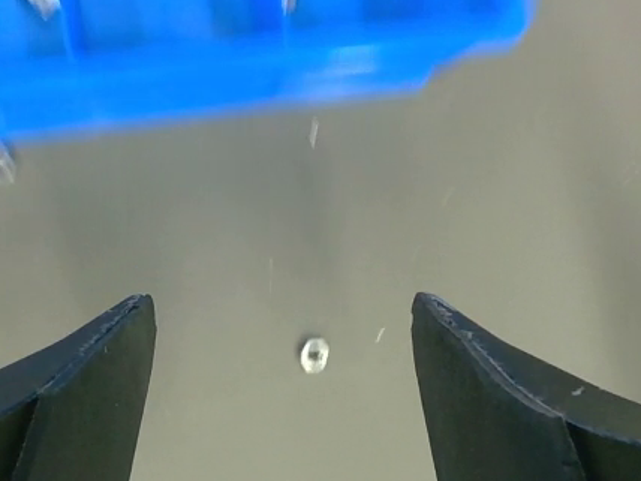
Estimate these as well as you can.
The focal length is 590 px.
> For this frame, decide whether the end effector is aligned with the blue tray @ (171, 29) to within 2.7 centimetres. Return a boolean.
false
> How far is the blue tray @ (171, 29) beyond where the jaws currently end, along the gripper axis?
17.2 centimetres
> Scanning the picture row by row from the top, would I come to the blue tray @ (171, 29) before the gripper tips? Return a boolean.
true
